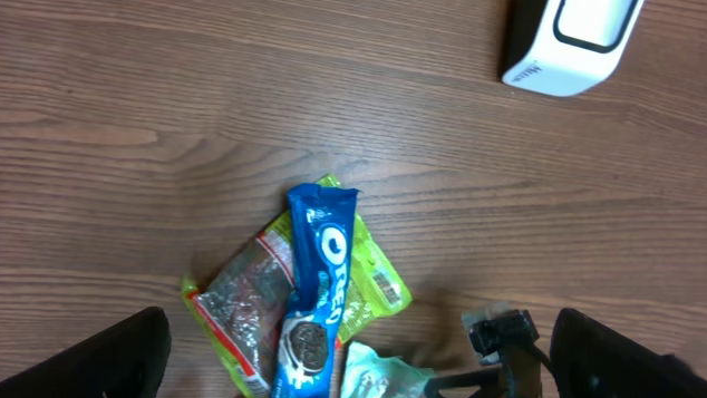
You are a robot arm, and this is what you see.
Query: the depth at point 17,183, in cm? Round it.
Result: Close to 29 centimetres.
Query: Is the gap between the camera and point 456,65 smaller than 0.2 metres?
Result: no
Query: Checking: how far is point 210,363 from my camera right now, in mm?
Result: I'd estimate 321 millimetres.
